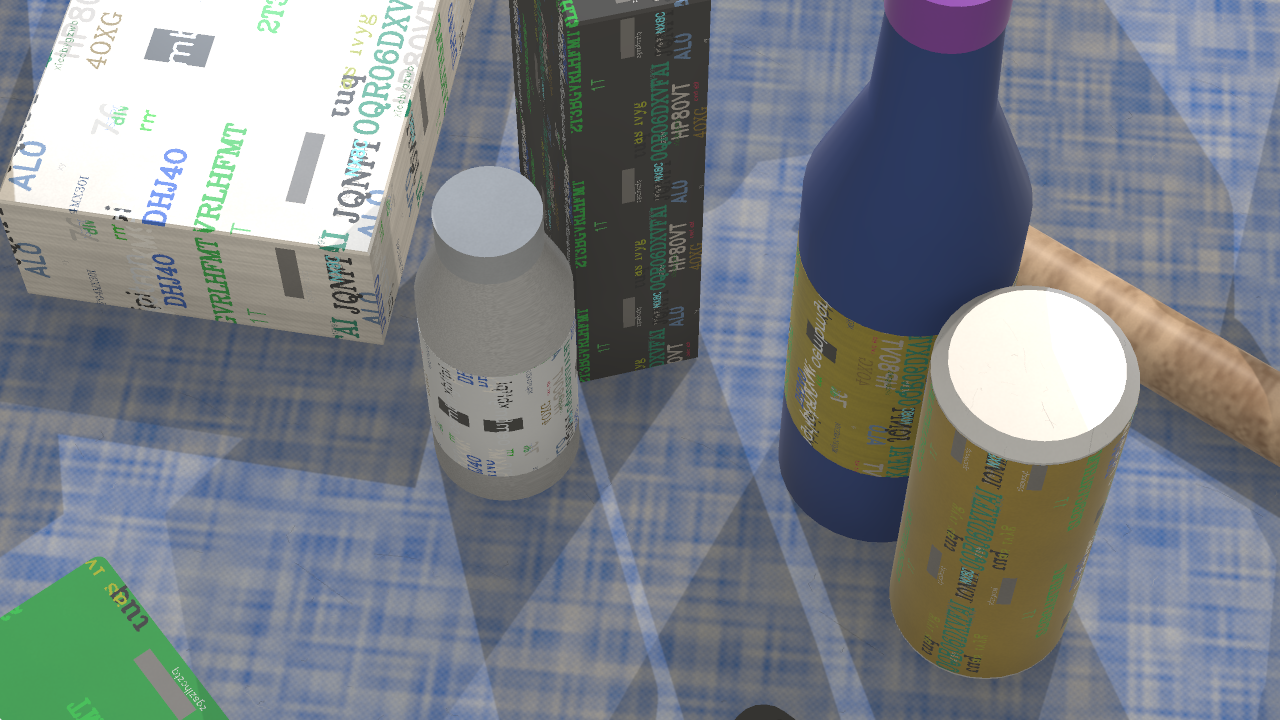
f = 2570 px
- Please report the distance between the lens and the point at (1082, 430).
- 64 cm
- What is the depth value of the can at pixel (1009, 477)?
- 64 cm
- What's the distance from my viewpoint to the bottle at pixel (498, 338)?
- 71 cm
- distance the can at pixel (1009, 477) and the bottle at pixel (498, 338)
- 15 cm
